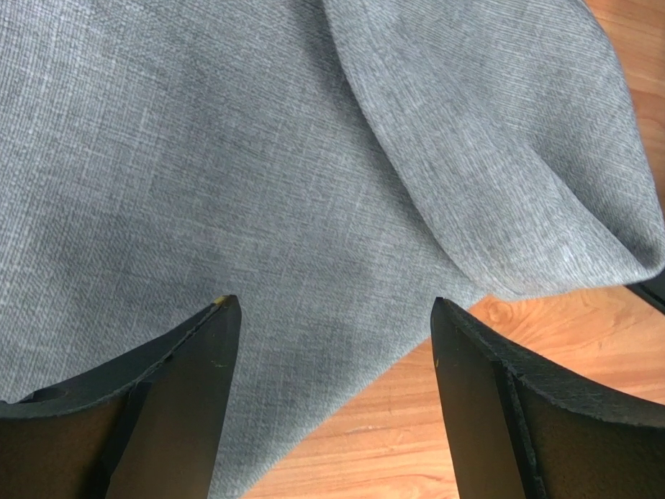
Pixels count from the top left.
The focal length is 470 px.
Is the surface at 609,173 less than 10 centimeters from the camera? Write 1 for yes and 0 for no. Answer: 0
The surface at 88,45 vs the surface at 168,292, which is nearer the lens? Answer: surface at 88,45
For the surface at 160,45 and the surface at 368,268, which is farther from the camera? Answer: surface at 368,268
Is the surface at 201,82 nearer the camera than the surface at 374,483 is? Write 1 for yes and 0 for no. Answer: 1
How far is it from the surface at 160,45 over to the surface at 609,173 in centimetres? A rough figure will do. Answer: 17
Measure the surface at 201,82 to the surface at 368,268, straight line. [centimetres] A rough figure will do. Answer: 9
